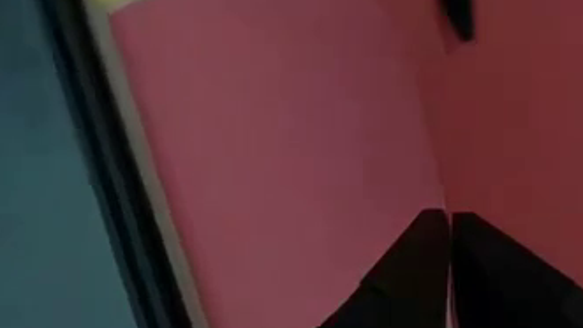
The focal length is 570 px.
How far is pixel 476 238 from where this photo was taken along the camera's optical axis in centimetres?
8.8

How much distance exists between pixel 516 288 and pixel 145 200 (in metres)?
0.31

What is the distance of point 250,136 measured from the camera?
344 mm

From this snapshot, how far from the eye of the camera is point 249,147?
34.4cm

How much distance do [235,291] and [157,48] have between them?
0.15 m

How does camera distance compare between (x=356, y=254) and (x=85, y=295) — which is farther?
(x=85, y=295)

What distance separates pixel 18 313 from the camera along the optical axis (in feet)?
4.35

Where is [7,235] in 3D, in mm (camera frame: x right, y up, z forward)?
(-593, -150, 1347)

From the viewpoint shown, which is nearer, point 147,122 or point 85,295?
point 147,122

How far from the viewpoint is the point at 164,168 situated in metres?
0.36

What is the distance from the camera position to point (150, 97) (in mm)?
367

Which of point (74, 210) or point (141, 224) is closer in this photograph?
point (141, 224)

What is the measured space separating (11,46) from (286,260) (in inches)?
48.86

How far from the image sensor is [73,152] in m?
1.30

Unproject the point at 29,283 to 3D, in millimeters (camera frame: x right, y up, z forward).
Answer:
(-539, -248, 1321)

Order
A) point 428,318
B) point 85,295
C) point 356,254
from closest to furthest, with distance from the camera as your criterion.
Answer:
point 428,318 → point 356,254 → point 85,295

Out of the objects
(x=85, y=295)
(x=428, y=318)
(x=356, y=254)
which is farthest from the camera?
(x=85, y=295)

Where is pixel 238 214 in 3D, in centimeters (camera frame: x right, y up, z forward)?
(-2.9, -2.9, 34.4)

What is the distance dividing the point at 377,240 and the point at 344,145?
0.186 ft

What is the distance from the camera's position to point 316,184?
1.080 ft

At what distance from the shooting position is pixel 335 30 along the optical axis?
13.01 inches

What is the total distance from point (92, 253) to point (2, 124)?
0.36m

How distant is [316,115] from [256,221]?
0.230 ft
